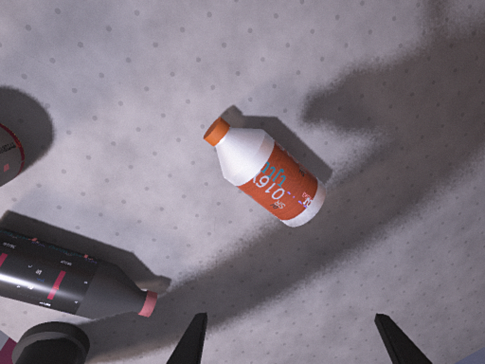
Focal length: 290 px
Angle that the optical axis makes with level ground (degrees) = 67
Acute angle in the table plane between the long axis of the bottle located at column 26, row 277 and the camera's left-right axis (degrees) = 31
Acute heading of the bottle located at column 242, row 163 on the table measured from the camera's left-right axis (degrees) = 41
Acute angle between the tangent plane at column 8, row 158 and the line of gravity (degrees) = 0
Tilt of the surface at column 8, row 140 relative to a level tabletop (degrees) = 90
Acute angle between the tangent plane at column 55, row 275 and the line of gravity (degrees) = 47
